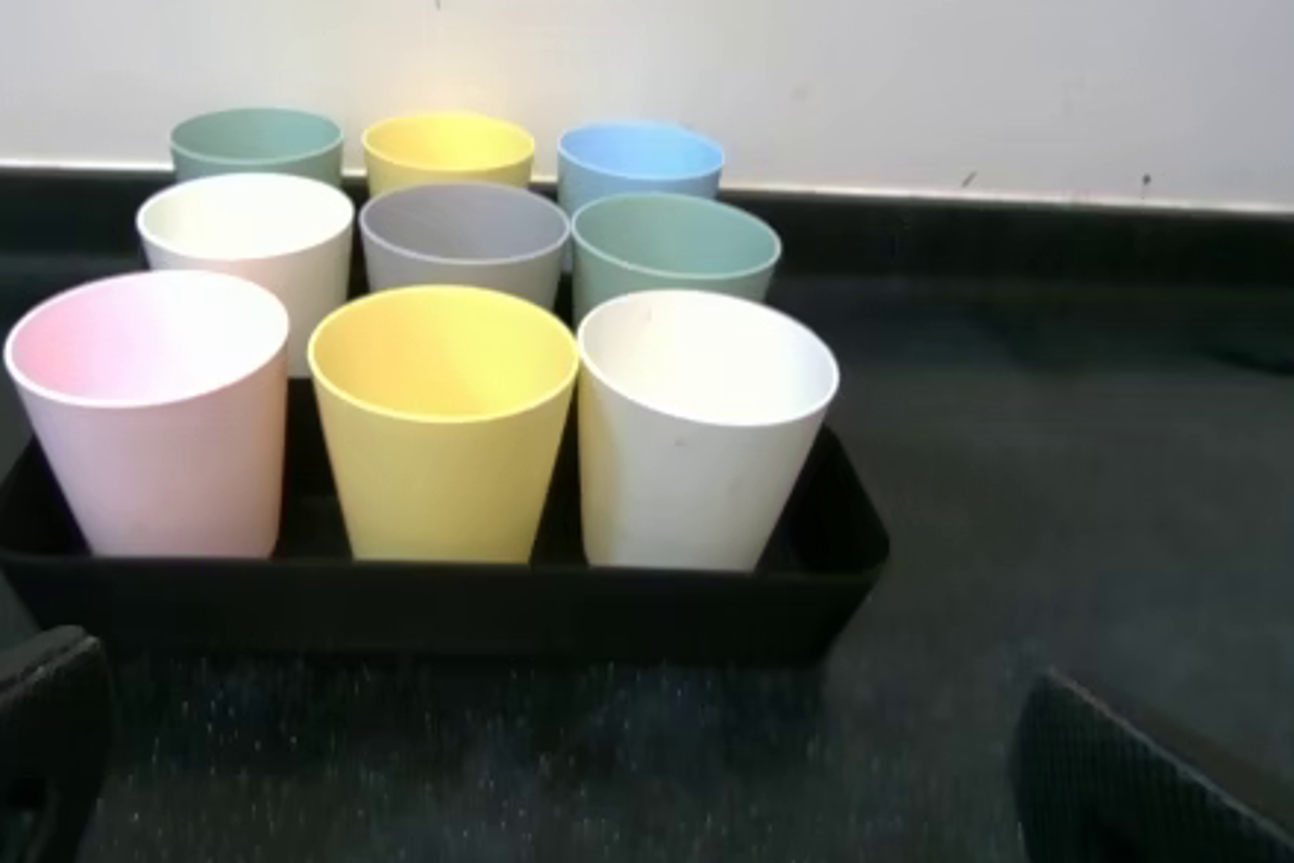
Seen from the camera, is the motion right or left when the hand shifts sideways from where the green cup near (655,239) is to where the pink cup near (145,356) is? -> left
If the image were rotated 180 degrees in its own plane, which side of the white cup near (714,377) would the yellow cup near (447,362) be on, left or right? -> right
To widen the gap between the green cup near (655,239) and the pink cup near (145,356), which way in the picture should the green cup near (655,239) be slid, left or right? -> right
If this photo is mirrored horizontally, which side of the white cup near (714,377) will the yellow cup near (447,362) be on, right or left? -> right
